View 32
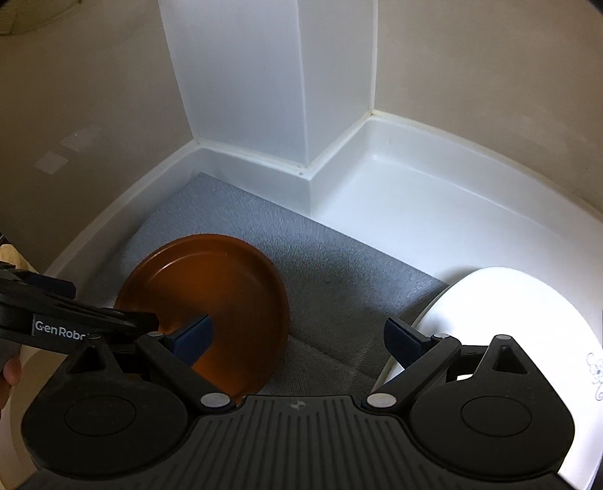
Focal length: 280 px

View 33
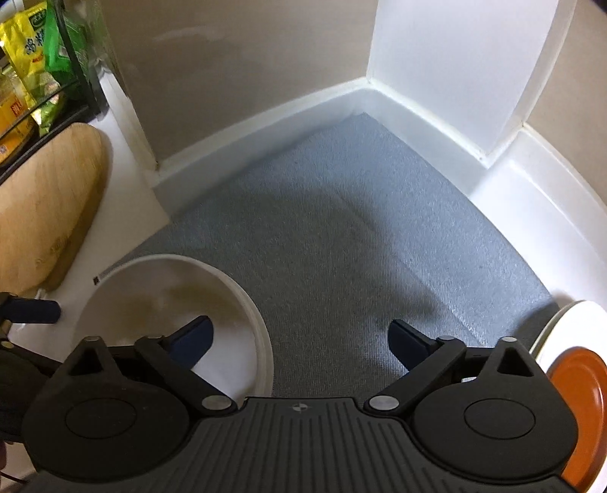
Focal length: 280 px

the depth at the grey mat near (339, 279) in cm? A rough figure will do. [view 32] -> The grey mat near (339, 279) appears at a camera distance of 21 cm.
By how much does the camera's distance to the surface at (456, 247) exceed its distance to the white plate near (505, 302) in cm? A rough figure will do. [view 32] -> The distance from the camera to the surface at (456, 247) exceeds that to the white plate near (505, 302) by 7 cm.
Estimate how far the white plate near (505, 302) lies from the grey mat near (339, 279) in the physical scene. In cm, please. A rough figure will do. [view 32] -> Measured in 3D, the distance from the grey mat near (339, 279) to the white plate near (505, 302) is 14 cm.
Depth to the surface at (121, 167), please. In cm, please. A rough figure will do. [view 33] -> The scene depth at the surface at (121, 167) is 25 cm.
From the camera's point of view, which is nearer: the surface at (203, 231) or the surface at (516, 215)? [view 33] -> Of the surface at (203, 231) and the surface at (516, 215), the shallower in depth is the surface at (203, 231).
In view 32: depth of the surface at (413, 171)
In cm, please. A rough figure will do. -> From where the picture was taken, the surface at (413, 171) is about 31 cm away.
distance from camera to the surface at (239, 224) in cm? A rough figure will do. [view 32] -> Looking through the camera, the surface at (239, 224) is about 25 cm away.
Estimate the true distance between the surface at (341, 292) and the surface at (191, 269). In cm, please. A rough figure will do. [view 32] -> Taking depth into account, the surface at (341, 292) and the surface at (191, 269) are 12 cm apart.
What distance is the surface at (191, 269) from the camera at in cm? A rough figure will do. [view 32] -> Measured from the camera, the surface at (191, 269) is 22 cm away.
